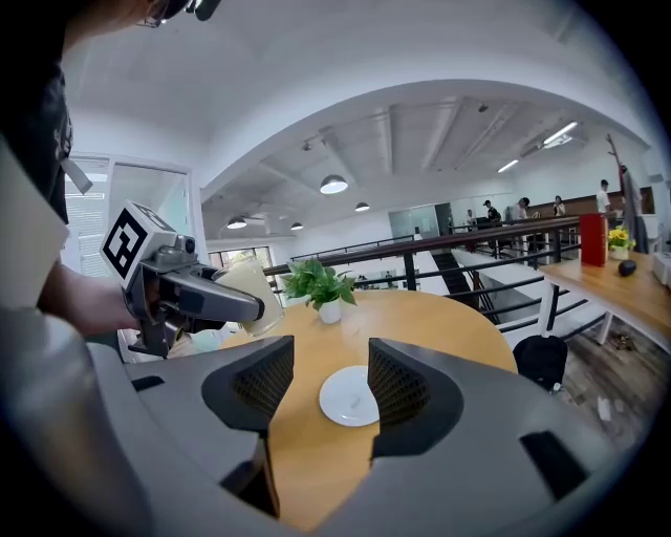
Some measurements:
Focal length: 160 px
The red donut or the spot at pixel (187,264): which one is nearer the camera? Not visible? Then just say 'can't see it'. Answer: can't see it
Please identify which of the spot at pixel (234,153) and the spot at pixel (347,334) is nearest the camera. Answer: The spot at pixel (347,334).
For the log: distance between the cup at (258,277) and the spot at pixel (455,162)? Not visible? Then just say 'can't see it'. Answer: 710.7 centimetres.
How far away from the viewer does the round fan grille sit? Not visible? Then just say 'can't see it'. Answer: can't see it
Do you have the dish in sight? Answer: Yes.
